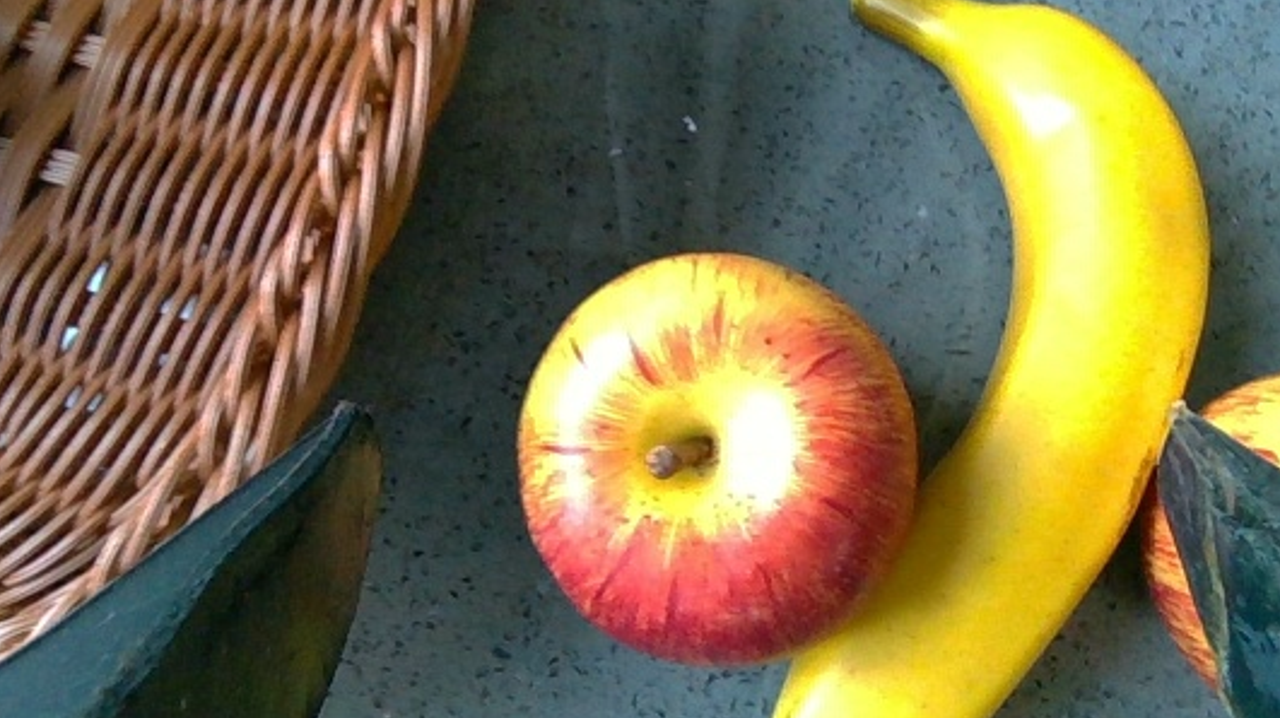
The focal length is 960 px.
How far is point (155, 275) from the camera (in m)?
0.217
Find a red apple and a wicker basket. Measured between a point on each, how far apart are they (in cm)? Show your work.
Red apple: pixel (719, 420), depth ≈ 16.0 cm
Wicker basket: pixel (184, 27), depth ≈ 23.3 cm
Offset in the image plane ≈ 15.1 cm
Depth offset = 23.3 - 16.0 = 7.3 cm
Total distance = √(offset in the image plane² + depth offset²) = √(15.1² + 7.3²) = 16.8 cm
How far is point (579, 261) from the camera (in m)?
0.236
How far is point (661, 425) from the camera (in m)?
0.160
